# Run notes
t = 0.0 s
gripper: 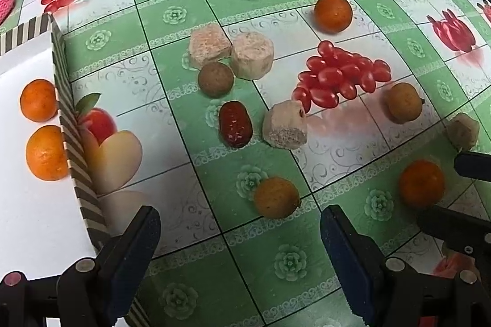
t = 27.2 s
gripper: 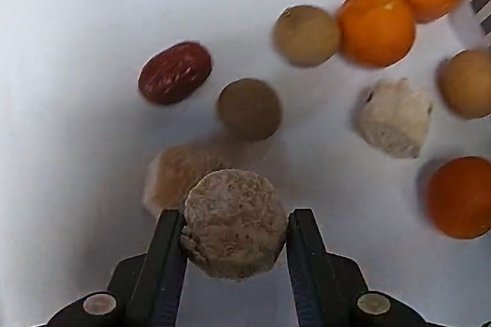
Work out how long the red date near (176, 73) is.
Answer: End to end, the red date near (176, 73) spans about 3.0 centimetres.
